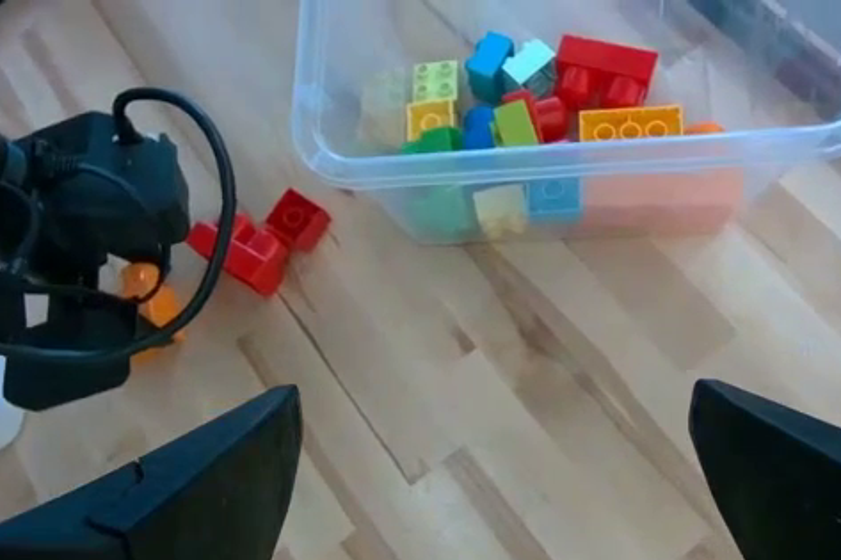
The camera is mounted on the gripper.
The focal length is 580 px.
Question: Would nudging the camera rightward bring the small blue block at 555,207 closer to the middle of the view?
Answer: Yes

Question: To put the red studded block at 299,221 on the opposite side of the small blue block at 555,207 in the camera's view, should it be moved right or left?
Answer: Right

